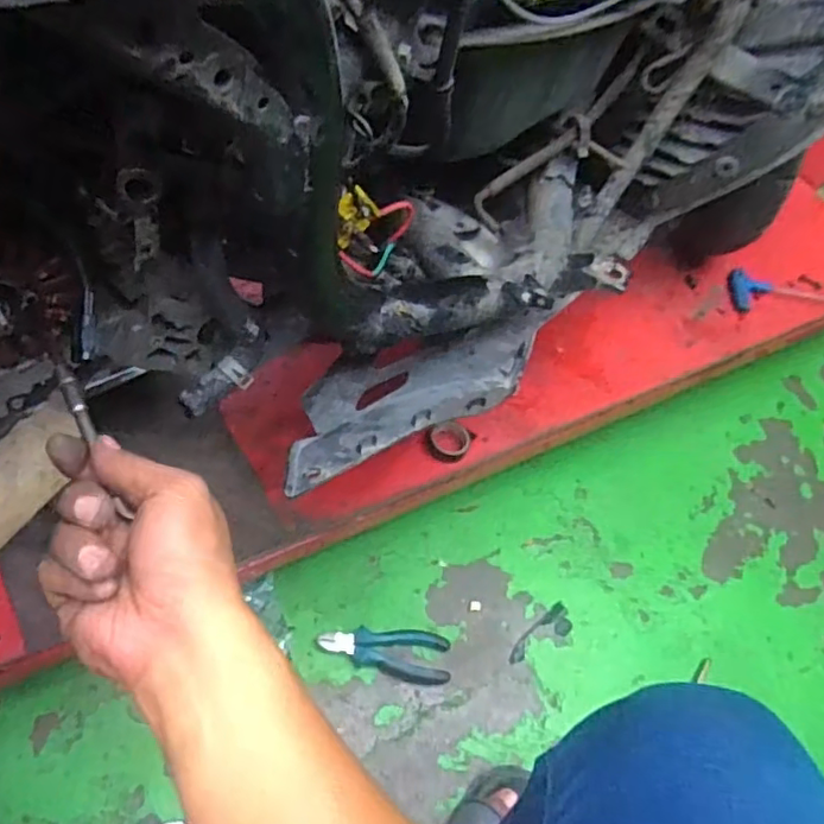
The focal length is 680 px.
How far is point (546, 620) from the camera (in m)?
0.833
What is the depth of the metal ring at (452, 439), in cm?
79.2
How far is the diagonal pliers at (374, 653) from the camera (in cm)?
79.6
